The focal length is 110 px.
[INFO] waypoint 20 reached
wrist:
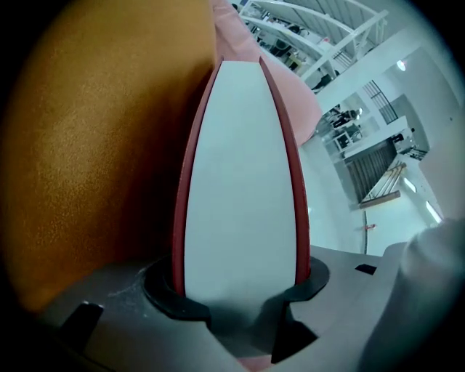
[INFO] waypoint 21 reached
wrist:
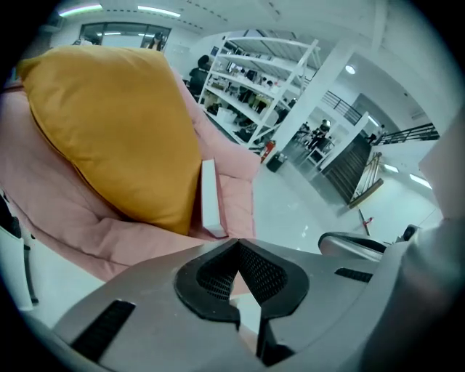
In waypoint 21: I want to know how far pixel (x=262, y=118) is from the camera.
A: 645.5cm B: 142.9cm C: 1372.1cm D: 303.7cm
B

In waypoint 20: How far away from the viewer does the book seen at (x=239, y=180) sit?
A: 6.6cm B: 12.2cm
A

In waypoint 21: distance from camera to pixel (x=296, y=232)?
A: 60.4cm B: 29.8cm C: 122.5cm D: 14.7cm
C

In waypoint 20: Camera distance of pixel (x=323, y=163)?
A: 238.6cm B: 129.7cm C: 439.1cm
B

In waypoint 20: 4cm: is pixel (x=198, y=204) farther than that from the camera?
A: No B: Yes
B

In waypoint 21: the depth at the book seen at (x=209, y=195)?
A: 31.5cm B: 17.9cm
A

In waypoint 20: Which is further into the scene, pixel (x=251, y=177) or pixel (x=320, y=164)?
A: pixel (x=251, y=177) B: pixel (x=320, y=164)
B

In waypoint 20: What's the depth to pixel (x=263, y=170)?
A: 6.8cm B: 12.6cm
A

